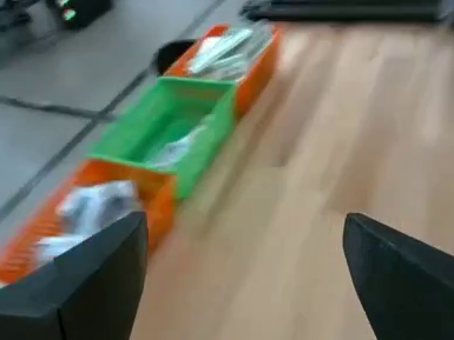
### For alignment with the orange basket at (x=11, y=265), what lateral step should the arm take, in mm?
left 189 millimeters

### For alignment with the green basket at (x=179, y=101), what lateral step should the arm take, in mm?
left 59 millimeters

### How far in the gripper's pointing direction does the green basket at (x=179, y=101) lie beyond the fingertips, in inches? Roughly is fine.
15 inches

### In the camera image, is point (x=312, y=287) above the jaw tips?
no

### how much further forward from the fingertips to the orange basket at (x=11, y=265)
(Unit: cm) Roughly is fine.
18 centimeters

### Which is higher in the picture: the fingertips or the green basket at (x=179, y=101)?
the green basket at (x=179, y=101)

